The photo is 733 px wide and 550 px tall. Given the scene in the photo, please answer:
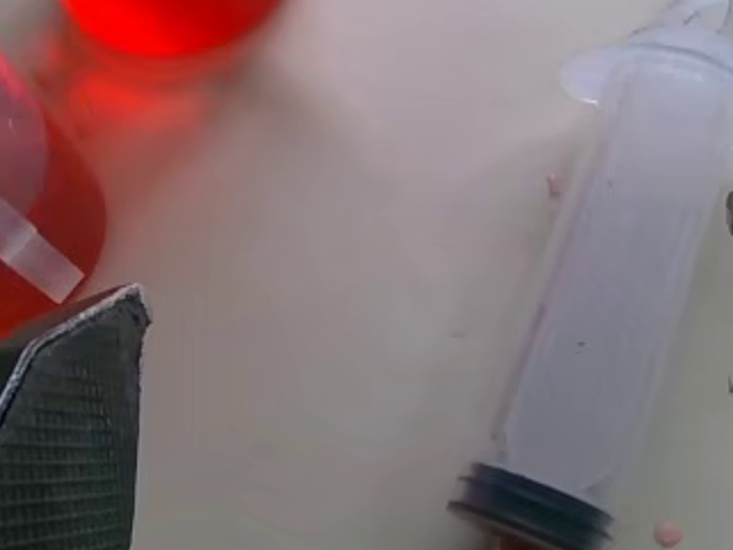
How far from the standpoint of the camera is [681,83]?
9.33 inches

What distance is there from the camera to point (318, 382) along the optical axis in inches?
8.59

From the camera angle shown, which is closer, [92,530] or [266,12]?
[92,530]

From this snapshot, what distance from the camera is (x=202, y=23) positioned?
264 millimetres

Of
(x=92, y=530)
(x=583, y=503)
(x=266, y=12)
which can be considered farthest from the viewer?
(x=266, y=12)

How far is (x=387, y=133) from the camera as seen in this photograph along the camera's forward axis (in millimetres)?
244

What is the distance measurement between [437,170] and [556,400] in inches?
2.74

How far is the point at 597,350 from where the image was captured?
209 mm

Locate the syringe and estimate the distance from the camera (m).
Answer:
[624,279], 0.216 m

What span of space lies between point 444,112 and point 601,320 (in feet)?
0.24

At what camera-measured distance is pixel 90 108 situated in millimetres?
252

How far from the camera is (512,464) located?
0.647 ft

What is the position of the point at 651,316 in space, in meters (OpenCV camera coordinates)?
(0.066, 0.009, 0.211)

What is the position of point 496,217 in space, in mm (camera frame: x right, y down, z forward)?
(33, -15, 230)

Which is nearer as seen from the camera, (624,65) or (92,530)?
(92,530)

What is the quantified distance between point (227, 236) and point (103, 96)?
5.8cm

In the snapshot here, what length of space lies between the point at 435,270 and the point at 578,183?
43 millimetres

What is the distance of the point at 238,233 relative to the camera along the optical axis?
23.6 cm
